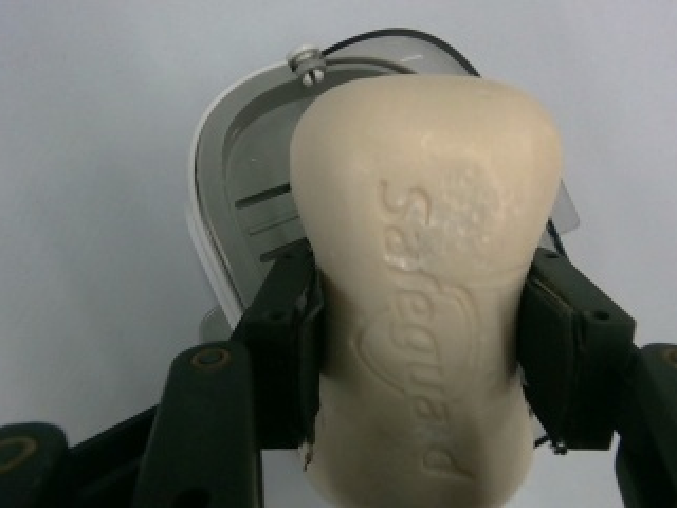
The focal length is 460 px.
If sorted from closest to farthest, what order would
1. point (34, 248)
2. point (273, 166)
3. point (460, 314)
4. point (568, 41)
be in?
point (460, 314) < point (273, 166) < point (34, 248) < point (568, 41)

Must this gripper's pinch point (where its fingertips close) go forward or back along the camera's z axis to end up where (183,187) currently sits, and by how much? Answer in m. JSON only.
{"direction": "forward", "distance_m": 0.058}

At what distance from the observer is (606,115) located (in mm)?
188

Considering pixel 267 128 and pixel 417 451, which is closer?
pixel 417 451

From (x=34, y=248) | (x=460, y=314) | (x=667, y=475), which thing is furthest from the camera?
(x=34, y=248)

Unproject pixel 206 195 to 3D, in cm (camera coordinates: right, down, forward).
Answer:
(-3.2, -1.4, 11.4)

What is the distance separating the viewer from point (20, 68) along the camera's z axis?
0.17 meters

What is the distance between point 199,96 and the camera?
0.17m

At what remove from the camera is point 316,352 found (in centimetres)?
8.4

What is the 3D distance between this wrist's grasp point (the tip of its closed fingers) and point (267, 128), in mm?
54

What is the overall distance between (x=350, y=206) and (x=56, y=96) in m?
0.14

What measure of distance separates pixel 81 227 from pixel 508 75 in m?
0.17

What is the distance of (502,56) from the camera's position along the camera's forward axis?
0.606 feet

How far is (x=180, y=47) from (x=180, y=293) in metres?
0.09

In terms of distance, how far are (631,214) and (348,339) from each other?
16.4 cm

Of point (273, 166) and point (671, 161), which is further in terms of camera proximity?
point (671, 161)

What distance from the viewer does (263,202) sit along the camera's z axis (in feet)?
0.36

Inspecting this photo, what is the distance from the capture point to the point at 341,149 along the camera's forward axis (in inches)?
3.00

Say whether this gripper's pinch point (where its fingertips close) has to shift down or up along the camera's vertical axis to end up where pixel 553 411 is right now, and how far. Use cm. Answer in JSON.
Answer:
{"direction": "down", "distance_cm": 2.0}

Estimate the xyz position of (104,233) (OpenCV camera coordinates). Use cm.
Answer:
(-8.0, -0.7, 16.6)

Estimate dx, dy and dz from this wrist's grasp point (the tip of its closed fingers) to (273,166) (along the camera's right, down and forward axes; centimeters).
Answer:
(-3.4, -2.8, 0.3)

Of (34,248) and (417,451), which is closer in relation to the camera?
(417,451)

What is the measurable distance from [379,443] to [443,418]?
0.01 m

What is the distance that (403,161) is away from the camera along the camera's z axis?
0.07 meters

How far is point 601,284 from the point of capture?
0.598 feet

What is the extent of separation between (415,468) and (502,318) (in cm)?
3.2

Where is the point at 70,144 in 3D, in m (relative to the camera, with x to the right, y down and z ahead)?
(-0.092, -0.038, 0.167)
